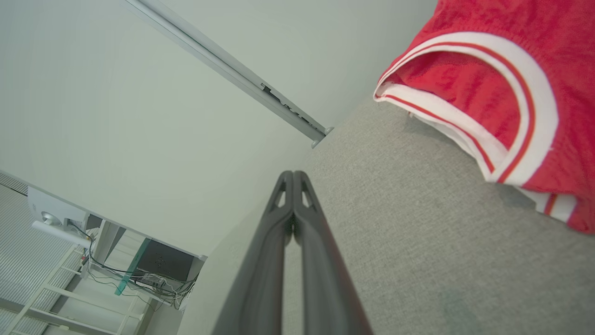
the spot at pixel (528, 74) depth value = 5.4 inches
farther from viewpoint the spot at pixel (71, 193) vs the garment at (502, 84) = the spot at pixel (71, 193)
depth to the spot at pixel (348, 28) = 23.4 inches
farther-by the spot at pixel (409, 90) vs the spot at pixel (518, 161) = 3.3 inches
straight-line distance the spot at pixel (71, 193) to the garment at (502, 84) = 58.5 inches
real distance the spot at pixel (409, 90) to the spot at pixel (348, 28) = 18.8 inches
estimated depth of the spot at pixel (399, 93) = 8.7 inches
